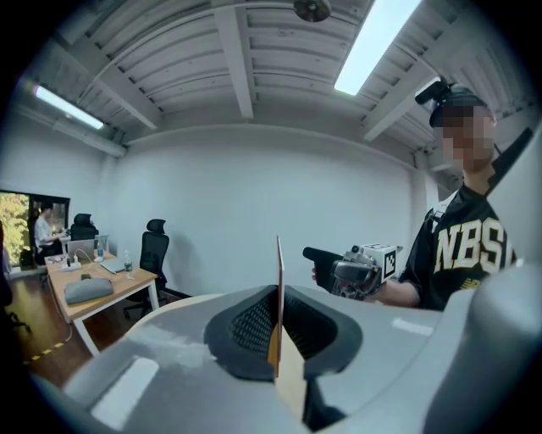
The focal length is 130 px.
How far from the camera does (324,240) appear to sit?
152.8cm

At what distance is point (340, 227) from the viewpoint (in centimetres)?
152.6

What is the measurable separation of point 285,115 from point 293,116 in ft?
0.33

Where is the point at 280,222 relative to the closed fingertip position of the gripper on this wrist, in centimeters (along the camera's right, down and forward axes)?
(6.4, -3.4, 140.9)

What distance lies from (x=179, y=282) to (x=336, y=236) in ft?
7.59

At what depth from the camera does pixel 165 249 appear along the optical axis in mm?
1208

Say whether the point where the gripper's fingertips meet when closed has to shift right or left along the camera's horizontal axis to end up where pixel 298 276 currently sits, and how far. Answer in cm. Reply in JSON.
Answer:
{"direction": "right", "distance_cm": 29.4}

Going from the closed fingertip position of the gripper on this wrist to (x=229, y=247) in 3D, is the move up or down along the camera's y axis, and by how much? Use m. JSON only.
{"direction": "down", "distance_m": 0.272}

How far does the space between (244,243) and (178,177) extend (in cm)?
132.4

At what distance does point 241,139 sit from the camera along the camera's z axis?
1492 mm

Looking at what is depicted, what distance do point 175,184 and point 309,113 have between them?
2.08 meters

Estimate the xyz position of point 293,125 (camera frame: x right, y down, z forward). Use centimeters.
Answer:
(23.5, -119.6, 138.1)

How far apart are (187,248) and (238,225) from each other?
0.80 meters

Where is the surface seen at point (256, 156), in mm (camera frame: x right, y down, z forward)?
(-233, -814, 1499)

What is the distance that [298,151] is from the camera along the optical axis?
1.50 m

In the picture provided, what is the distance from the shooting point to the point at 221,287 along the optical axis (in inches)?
60.26

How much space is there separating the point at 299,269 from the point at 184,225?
1.62 m

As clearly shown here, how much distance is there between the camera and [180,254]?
1.51 m

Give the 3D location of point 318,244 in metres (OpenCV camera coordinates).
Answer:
(0.549, 0.294, 1.528)

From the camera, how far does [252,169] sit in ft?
4.93

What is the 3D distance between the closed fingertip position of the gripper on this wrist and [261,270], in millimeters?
1540

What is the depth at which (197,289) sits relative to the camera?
1529 mm
